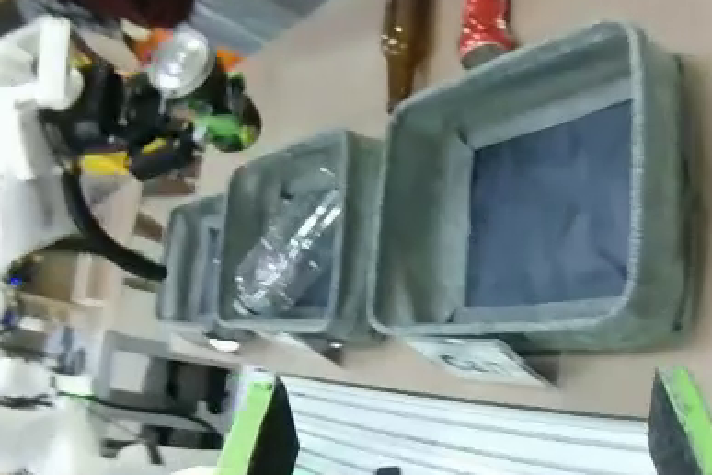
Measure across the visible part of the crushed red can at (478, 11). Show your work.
Real span ≈ 4.9 cm
Edge pixels: (462, 11), (508, 11)
Span in the image = 508 − 462 = 46 px
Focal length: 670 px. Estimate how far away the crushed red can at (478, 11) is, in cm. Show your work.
Distance from the camera = focal length × real span / span in the image = 670 × 4.9 / 46 = 71.4 cm
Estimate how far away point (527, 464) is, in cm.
71.7
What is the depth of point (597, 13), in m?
0.60
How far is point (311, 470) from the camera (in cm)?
102.5
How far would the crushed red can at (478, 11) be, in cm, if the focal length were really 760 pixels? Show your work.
Distance from the camera = focal length × real span / span in the image = 760 × 4.9 / 46 = 81.0 cm
